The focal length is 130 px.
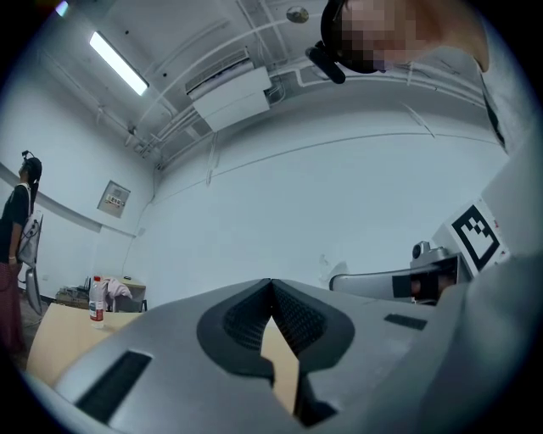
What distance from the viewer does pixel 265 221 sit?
973 millimetres

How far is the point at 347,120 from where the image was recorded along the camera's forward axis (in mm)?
1103

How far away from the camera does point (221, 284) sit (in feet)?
2.943

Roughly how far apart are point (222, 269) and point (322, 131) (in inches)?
64.01

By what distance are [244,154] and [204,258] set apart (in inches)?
48.69

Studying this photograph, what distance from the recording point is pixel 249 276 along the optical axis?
84.8 cm

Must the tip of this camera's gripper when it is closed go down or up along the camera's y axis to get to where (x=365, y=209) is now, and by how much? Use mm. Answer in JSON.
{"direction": "up", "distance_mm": 95}

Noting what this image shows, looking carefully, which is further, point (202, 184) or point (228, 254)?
point (202, 184)

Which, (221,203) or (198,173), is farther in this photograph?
(198,173)

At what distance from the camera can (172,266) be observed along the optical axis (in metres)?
1.180

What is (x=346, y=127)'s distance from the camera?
106.9cm

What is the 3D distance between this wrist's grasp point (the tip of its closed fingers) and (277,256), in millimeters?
761

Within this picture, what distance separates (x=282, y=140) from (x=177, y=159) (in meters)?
2.203

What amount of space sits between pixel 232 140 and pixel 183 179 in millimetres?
989

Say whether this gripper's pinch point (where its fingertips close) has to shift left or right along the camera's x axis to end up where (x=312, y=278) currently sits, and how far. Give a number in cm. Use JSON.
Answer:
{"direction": "right", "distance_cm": 24.3}

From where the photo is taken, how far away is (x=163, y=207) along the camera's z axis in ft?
5.758

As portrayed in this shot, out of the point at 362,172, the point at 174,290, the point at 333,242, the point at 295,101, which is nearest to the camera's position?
the point at 333,242

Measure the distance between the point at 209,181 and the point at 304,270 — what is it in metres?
1.417

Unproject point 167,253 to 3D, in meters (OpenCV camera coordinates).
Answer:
(-1.273, 0.457, 1.297)

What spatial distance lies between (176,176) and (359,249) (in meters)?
2.755

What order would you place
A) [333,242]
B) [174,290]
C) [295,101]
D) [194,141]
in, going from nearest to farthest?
[333,242], [174,290], [295,101], [194,141]

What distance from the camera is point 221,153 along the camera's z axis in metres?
1.715

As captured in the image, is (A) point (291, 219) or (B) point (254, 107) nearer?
(A) point (291, 219)

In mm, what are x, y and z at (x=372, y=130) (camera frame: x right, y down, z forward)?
(1016, -851, 934)

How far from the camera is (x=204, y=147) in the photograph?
6.333 ft

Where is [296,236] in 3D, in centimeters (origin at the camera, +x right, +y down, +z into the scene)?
(17.2, 14.1, 84.5)

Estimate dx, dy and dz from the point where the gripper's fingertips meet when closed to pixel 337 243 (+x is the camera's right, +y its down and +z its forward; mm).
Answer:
(402, 118, 623)
